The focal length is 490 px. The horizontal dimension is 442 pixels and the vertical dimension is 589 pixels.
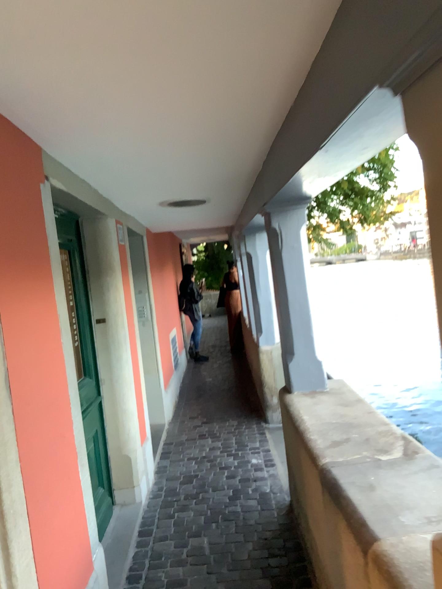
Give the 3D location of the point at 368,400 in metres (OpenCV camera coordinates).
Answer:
(0.77, 0.58, 2.56)

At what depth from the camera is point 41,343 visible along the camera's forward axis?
5.59 feet

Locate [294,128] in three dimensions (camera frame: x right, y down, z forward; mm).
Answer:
(272, -580, 1787)

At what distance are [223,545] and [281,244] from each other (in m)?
1.72

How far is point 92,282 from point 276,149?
1618 mm

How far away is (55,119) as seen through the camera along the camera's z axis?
1699mm

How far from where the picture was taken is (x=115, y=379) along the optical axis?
325 cm

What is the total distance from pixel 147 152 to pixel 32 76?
90 centimetres

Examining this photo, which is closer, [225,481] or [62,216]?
[62,216]

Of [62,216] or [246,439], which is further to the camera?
[246,439]

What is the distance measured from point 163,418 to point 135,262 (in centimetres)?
164

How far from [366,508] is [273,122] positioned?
4.70ft

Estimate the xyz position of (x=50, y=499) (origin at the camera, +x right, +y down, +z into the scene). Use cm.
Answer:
(-57, 71, 165)

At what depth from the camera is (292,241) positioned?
9.44ft

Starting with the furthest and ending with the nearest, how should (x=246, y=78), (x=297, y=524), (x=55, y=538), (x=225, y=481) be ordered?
1. (x=225, y=481)
2. (x=297, y=524)
3. (x=55, y=538)
4. (x=246, y=78)

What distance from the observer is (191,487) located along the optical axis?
11.4 ft

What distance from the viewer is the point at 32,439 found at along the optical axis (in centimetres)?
154

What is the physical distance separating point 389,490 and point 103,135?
164 centimetres

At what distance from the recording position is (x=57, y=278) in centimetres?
200

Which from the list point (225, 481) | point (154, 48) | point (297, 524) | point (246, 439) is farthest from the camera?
point (246, 439)

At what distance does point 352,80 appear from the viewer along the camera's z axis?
3.76 feet

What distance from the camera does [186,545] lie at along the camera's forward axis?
2.72m

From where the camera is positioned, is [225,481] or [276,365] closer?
[225,481]
